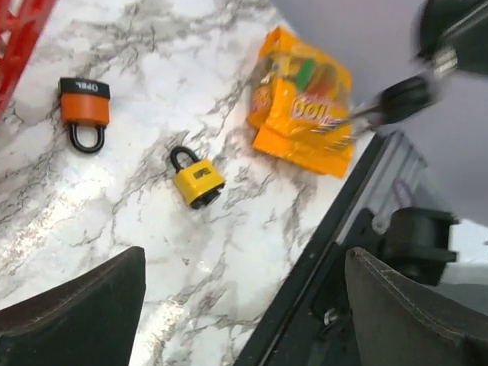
> In a mirror-image copy of the picture, is the orange padlock farther right than the orange crinkled snack packet located at column 302, row 103?
[a] yes
[b] no
[a] yes
> Hit the orange padlock from its left side, as seen in the image: would it move toward the picture's middle?
[a] yes
[b] no
[a] yes
> Suppose the black shackle is pushed on its right side, camera view. Does it slide toward the orange crinkled snack packet located at column 302, row 103?
[a] no
[b] yes
[a] no
